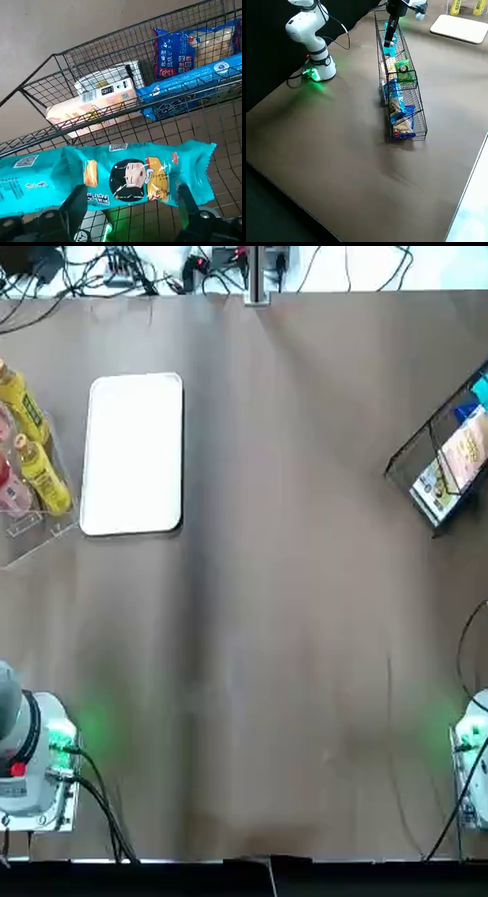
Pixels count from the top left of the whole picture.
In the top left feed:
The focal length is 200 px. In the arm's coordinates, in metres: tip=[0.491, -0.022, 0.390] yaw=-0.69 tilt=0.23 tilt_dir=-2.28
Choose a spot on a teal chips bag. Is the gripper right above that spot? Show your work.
Teal chips bag: at (133, 175)
Going straight down, the gripper lands at: (133, 190)
Error right in the picture ≈ 0.001 m
Error up in the picture ≈ 0.018 m
Picture right, in the arm's axes = (cos(yaw), sin(yaw)) = (cos(-0.69), sin(-0.69)) = (0.771, -0.637)
Picture up, in the arm's axes = (-sin(yaw), cos(yaw)) = (0.637, 0.771)
Move = error right × picture right + error up × picture up = 0.001 × (0.771, -0.637) + 0.018 × (0.637, 0.771) = (0.012, 0.013) m
Target = tip + move = (0.491, -0.022) + (0.012, 0.013) = (0.503, -0.009) m
Length of the move = √(0.012² + 0.013²) = 0.018 m
Lined up (within 0.02 m)? 0.018 < 0.02, so yes
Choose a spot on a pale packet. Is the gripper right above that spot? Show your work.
Pale packet: at (103, 98)
Going straight down, the gripper lands at: (133, 190)
Error right in the picture ≈ -0.058 m
Error up in the picture ≈ 0.033 m
Picture right, in the arm's axes = (cos(yaw), sin(yaw)) = (cos(-0.69), sin(-0.69)) = (0.771, -0.637)
Picture up, in the arm's axes = (-sin(yaw), cos(yaw)) = (0.637, 0.771)
Move = error right × picture right + error up × picture up = -0.058 × (0.771, -0.637) + 0.033 × (0.637, 0.771) = (-0.024, 0.062) m
Target = tip + move = (0.491, -0.022) + (-0.024, 0.062) = (0.467, 0.040) m
Length of the move = √((-0.024)² + 0.062²) = 0.066 m
Lined up (within 0.02 m)? 0.066 ≥ 0.02, so no
